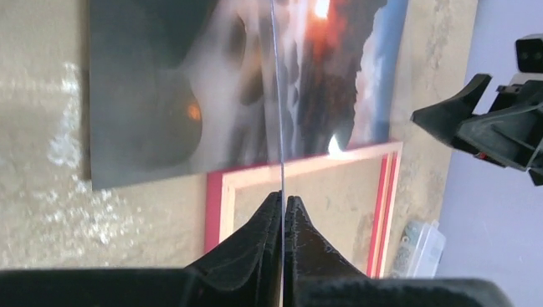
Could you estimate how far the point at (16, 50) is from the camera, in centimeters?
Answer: 19.2
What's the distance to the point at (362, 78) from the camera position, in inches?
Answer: 16.9
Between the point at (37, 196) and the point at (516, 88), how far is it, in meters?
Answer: 0.451
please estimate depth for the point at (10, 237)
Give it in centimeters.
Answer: 21.1
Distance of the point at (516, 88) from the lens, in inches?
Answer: 14.9
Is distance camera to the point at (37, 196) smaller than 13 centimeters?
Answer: no
